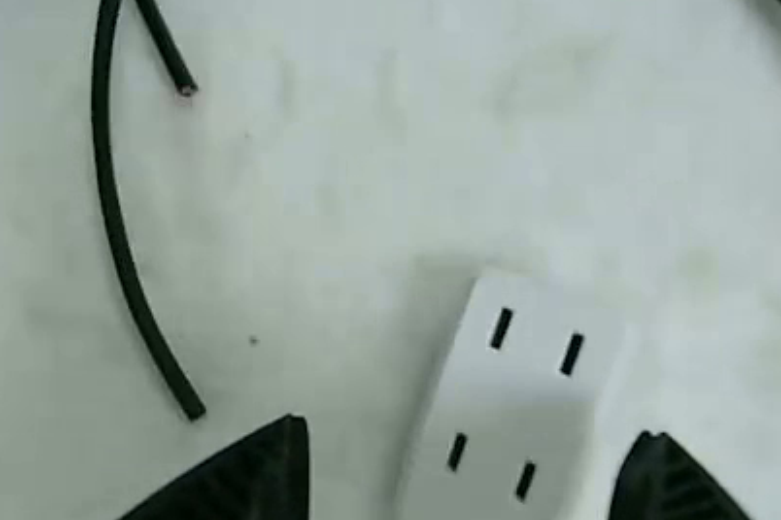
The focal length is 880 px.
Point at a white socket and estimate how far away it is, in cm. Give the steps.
Position in the image: (511, 437)
Endpoints: (426, 411), (580, 470)
Apparent size = sqrt((580 - 426)^2 + (470 - 411)^2) = 165 px
Actual size ≈ 2.6 cm
Distance = focal length * actual size / apparent size = 880 * 2.6 / 165 = 13.9 cm
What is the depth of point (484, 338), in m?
0.145
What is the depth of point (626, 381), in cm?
16.1
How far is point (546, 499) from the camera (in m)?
0.143
